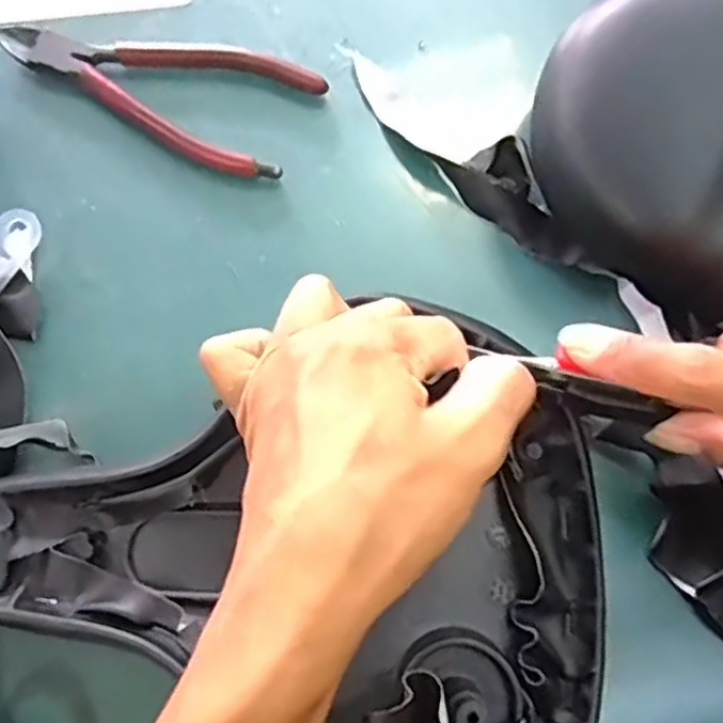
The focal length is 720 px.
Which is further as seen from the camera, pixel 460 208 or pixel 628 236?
pixel 460 208

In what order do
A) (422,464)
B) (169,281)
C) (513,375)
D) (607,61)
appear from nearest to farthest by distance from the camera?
(422,464), (513,375), (607,61), (169,281)

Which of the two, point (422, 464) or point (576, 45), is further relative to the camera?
point (576, 45)

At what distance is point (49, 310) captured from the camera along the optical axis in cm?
31.9

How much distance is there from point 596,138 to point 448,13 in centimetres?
12.6

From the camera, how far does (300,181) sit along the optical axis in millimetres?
347

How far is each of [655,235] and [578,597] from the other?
146mm

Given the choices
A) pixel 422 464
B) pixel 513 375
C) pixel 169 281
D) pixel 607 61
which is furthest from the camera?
pixel 169 281

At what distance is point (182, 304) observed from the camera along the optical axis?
32.4cm

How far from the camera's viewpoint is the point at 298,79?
0.352 m

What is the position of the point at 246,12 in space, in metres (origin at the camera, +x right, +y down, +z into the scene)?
(-0.059, -0.177, 0.364)

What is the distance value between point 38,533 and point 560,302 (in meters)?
0.241

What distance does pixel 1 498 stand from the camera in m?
0.261

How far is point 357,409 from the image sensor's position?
0.626 feet

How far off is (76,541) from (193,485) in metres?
0.052

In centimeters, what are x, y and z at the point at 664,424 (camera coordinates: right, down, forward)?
(10.0, 2.1, 25.0)

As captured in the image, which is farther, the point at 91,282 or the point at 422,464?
the point at 91,282

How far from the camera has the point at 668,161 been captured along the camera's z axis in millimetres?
300

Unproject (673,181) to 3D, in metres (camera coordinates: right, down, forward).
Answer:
(0.124, -0.072, 0.301)

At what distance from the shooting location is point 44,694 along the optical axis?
0.281 metres

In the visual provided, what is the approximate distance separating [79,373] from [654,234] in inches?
9.79

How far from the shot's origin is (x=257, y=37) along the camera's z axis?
1.180ft

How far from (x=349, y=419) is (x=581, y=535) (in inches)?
5.02
